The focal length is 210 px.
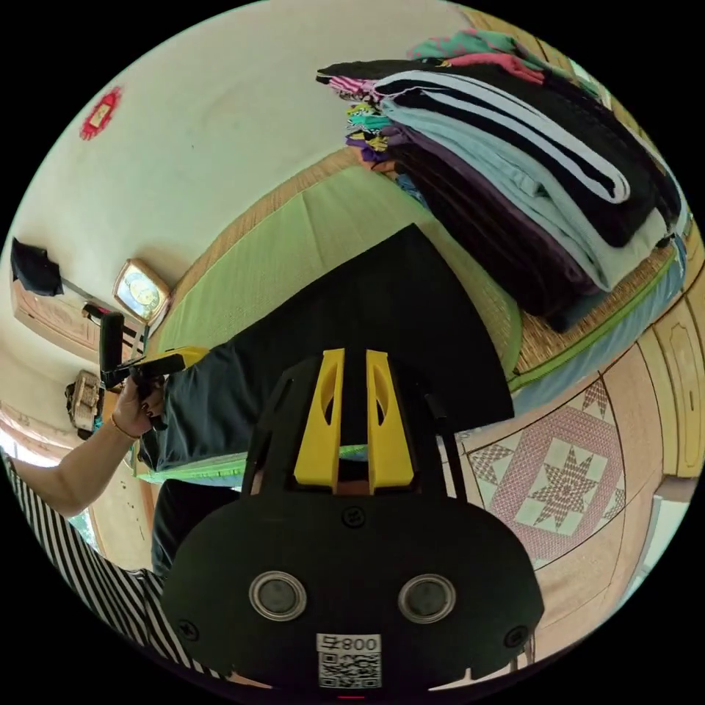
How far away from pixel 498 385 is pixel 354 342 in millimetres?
220

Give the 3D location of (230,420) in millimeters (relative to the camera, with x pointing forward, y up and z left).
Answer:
(393, -135, 273)

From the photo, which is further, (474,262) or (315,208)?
(315,208)

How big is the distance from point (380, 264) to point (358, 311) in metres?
0.103

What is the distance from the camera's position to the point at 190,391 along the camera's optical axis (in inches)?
19.87

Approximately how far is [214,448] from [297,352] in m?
0.317

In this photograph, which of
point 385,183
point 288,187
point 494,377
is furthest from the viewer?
point 288,187

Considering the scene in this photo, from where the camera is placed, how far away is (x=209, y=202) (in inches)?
26.46

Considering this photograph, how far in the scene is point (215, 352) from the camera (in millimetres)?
481

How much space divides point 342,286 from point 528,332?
321mm

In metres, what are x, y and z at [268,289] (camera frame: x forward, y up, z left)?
(0.456, 0.165, 0.208)

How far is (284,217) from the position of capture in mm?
571

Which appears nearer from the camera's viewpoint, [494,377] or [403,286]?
[494,377]

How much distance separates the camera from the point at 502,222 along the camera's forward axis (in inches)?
7.91

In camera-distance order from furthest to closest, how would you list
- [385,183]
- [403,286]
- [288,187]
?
[288,187] → [385,183] → [403,286]

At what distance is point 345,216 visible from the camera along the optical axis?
0.465 meters

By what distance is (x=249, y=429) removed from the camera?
36.0cm

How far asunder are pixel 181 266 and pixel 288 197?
803 millimetres

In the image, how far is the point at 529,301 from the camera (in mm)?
217

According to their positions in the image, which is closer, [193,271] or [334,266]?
[334,266]

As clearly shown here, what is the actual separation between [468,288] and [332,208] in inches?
17.78

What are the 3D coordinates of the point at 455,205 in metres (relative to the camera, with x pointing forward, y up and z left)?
(0.261, 0.250, -0.165)

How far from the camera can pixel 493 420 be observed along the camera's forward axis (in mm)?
210
